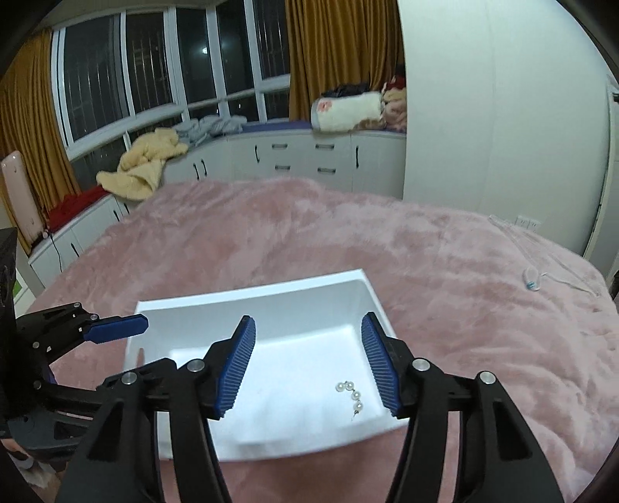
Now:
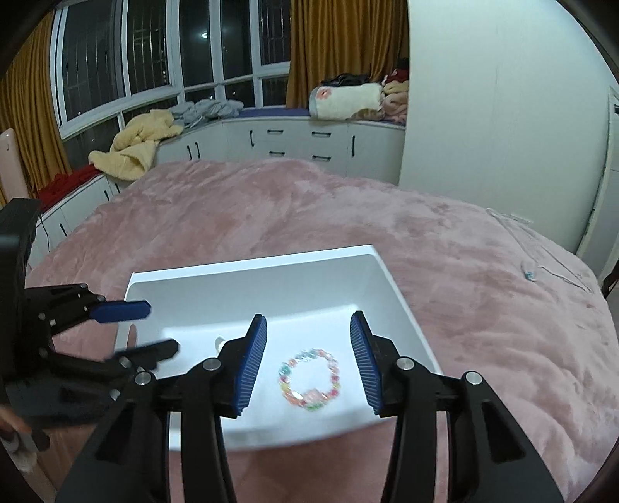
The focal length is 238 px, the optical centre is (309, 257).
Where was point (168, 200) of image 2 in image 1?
[174, 223]
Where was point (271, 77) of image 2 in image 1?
[273, 91]
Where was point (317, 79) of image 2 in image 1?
[318, 91]
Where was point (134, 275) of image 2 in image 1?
[140, 303]
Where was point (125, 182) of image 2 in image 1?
[134, 202]
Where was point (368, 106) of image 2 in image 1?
[369, 116]
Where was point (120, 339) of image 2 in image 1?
[130, 362]
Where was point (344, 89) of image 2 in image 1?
[344, 100]
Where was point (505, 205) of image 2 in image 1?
[511, 208]
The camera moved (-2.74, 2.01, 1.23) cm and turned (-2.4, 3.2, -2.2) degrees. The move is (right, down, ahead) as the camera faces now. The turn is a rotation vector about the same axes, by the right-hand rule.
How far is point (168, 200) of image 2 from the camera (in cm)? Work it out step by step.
Match in image 1: (174, 223)
Lens distortion: too large to triangulate
Depth ~ 59.1 cm
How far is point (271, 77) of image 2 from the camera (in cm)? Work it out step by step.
Match in image 1: (273, 91)
Lens distortion: too large to triangulate
Depth ~ 180.0 cm
